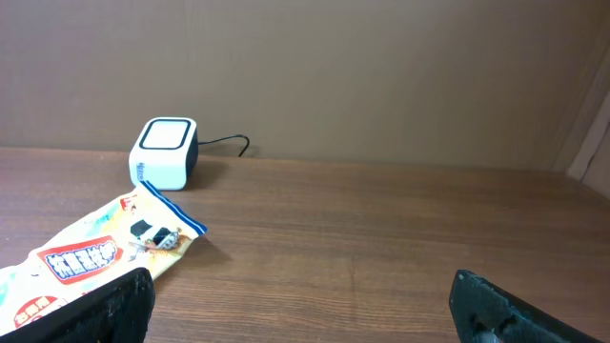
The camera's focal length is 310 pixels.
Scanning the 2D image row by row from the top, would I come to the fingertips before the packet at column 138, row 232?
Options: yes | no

no

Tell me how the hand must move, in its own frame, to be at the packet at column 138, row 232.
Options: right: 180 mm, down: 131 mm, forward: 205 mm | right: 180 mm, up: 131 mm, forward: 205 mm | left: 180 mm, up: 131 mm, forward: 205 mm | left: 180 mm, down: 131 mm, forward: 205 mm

left: 180 mm, down: 131 mm, forward: 205 mm

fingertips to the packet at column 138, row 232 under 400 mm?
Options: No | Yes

Yes

